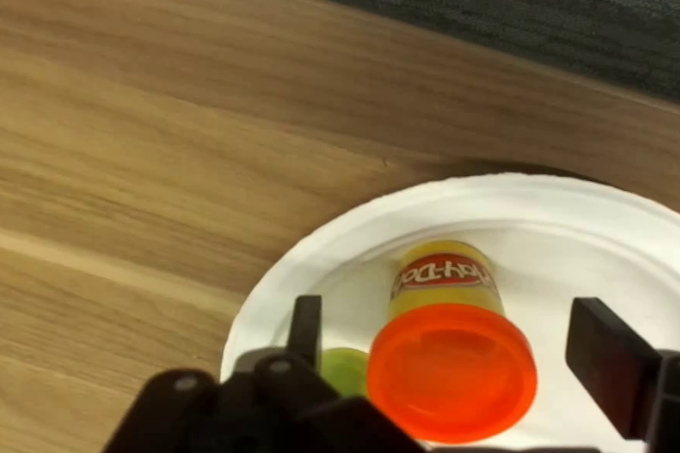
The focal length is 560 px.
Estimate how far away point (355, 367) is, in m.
0.228
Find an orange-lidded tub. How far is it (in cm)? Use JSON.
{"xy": [451, 368], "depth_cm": 16.5}
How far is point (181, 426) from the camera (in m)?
0.099
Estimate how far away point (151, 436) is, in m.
0.096
